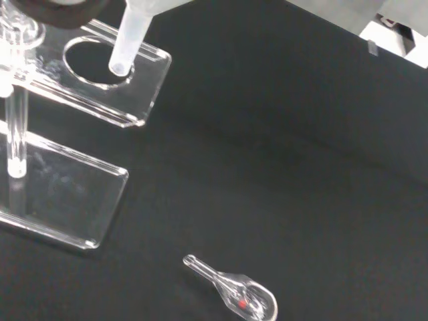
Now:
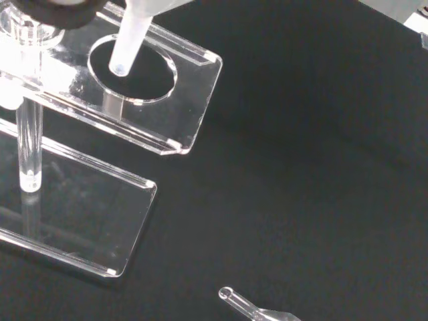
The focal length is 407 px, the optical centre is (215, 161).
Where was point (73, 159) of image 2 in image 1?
[54, 151]
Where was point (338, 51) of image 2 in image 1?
[292, 58]
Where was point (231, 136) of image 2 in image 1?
[195, 130]
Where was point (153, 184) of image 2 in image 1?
[125, 171]
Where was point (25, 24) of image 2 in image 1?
[13, 29]
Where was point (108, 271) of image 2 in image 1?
[87, 243]
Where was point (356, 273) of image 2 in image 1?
[306, 244]
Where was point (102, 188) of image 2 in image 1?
[80, 174]
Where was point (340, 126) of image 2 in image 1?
[292, 121]
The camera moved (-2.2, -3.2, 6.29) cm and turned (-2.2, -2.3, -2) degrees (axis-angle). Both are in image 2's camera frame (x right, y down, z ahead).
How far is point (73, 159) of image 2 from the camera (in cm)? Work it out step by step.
In image 1: (54, 151)
Lens distortion: small
Corrected for the turn = (54, 151) rotated by (2.2, 2.3, 2) degrees = (73, 130)
Shift in y = 130 − 159 = -29 px
Pixels from centre = 130 − 161 = -31 px
Depth = (focal length × move down − pixels from centre × move ahead) / shift = (407 × (-3.2) − (-31) × 6.29) / (-29) = (-1302.4 − (-194.99)) / (-29) = -1107.41 / (-29) = 38.2 cm
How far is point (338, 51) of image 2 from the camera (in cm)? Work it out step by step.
In image 1: (292, 58)
Lens distortion: small
Corrected for the turn = (292, 58) rotated by (2.2, 2.3, 2) degrees = (314, 43)
Shift in x = 314 − 338 = -24 px
Pixels from centre = 314 − 215 = 99 px
Depth = (focal length × move right − pixels from centre × move ahead) / shift = (407 × (-2.2) − 99 × 6.29) / (-24) = (-895.4 − 622.71) / (-24) = -1518.11 / (-24) = 63.3 cm
